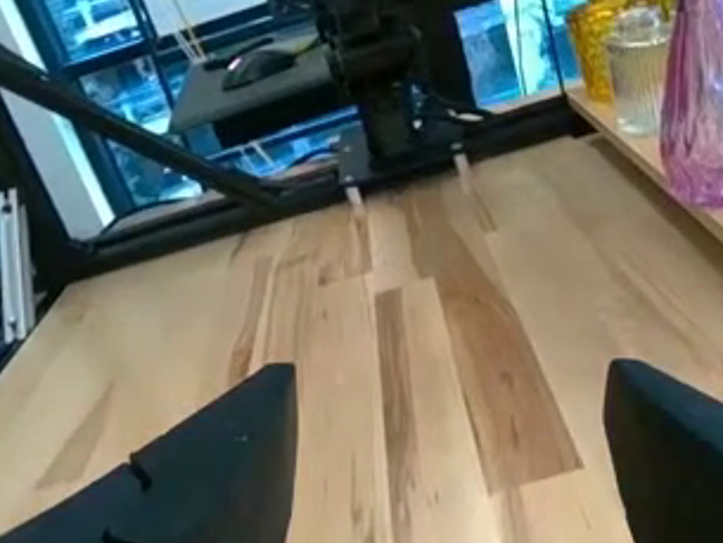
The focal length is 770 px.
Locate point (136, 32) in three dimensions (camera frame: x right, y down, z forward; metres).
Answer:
(-0.970, -1.034, 3.322)

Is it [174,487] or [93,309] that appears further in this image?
[93,309]

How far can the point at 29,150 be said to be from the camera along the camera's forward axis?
75.6 cm

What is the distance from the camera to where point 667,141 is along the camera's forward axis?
0.421 m

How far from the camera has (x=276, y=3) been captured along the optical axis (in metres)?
0.535

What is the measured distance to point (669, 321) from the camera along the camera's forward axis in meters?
0.410

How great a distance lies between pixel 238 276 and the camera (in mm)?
664

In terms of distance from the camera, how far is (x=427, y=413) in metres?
0.405

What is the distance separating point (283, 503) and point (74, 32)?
12.075ft

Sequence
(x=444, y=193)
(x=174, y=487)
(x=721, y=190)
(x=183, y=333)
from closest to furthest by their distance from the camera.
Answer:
(x=174, y=487) → (x=721, y=190) → (x=183, y=333) → (x=444, y=193)

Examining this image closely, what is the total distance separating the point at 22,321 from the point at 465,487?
0.500 metres

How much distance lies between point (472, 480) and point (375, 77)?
1.485 feet

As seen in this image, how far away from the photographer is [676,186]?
1.380 feet

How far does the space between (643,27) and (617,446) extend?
49.5 centimetres

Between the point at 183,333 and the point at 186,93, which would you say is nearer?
the point at 183,333

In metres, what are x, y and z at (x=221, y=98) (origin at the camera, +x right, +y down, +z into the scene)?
(-0.206, -0.256, 1.138)

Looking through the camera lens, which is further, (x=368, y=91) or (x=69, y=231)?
(x=69, y=231)

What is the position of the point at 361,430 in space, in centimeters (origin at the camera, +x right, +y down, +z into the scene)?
(0.0, 8.4, 41.0)

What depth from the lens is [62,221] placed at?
0.778 meters

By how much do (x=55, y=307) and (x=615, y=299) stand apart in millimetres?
530

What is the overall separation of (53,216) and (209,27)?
2.659m

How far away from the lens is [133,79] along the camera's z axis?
11.213 feet

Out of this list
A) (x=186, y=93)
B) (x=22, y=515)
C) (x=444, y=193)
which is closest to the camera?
(x=22, y=515)
